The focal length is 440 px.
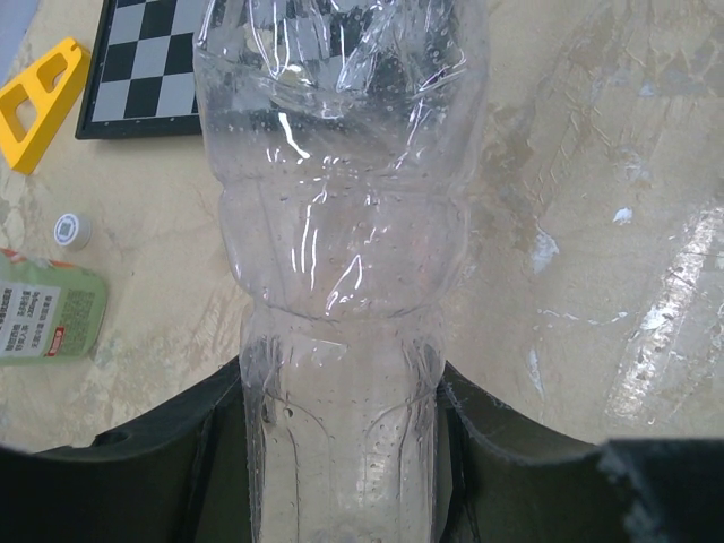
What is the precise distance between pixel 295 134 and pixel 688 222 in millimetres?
246

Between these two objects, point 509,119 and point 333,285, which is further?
point 509,119

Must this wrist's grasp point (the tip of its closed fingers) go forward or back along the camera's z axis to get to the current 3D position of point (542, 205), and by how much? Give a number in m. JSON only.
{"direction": "forward", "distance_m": 0.116}

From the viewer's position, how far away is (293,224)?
0.08m

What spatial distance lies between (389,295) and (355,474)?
0.122ft

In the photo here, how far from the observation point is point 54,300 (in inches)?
12.59

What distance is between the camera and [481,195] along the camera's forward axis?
0.910ft

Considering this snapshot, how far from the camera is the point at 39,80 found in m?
0.42

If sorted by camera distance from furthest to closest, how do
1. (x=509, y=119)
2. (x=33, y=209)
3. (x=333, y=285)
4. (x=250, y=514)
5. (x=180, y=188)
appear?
(x=33, y=209)
(x=180, y=188)
(x=509, y=119)
(x=250, y=514)
(x=333, y=285)

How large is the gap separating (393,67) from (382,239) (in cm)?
3.2

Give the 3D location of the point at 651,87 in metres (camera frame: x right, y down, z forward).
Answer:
(0.165, -0.110, 0.256)

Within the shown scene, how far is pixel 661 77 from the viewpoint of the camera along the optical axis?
0.26 m

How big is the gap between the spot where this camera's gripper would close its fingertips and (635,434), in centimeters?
18.1

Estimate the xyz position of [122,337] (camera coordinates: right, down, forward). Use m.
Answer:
(-0.199, 0.050, 0.353)

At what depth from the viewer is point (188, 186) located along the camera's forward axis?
0.35 meters

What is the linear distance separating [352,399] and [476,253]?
0.667 feet

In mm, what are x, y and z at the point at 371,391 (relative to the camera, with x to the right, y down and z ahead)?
(0, 23, 85)

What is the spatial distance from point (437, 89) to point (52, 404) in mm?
422

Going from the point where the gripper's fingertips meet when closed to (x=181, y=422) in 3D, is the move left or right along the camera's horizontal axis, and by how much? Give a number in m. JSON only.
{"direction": "left", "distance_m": 0.026}

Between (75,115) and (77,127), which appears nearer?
(77,127)

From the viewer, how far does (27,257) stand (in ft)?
1.02

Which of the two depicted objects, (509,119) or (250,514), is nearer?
(250,514)

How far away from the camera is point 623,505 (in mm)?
33

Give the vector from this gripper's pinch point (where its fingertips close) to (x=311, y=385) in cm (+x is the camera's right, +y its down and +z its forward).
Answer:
(-0.3, -0.3, -6.3)

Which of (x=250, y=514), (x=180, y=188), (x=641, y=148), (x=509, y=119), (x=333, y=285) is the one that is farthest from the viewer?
(x=180, y=188)

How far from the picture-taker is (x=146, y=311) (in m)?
0.35
